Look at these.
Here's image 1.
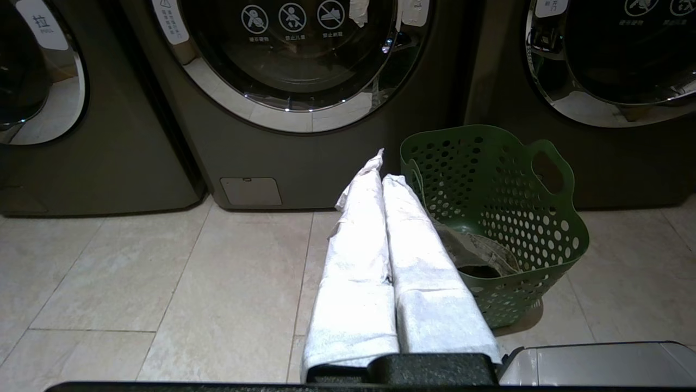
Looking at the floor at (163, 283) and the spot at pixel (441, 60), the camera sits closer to the spot at pixel (441, 60).
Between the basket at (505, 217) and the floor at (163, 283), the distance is 89.0 cm.
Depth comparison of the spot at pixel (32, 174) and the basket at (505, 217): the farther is the spot at pixel (32, 174).
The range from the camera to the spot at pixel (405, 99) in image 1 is 81.1 cm.
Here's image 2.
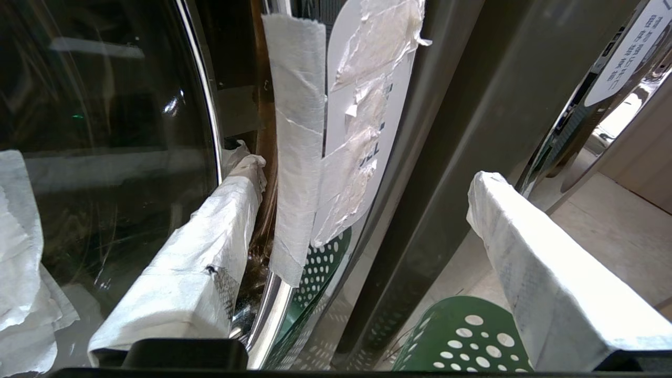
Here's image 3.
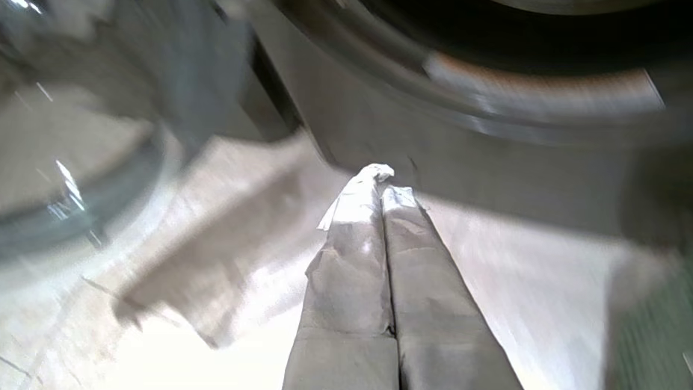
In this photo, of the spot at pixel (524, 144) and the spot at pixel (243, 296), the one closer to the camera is the spot at pixel (524, 144).
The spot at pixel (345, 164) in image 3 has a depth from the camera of 86.4 cm.
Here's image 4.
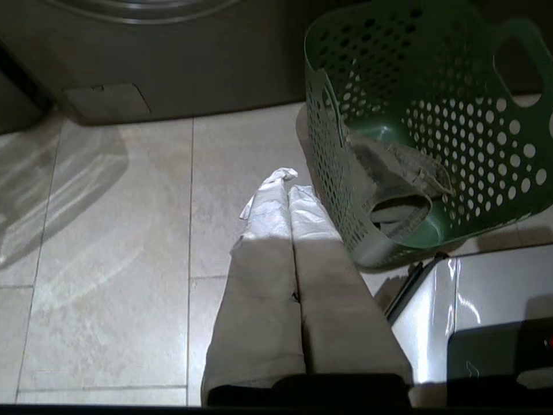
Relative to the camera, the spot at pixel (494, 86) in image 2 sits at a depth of 22.6 cm.
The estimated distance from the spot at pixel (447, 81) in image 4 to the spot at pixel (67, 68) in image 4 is 69.9 cm.
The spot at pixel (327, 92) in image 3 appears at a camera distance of 65.8 cm.
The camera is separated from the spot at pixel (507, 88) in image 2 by 23.0 cm.
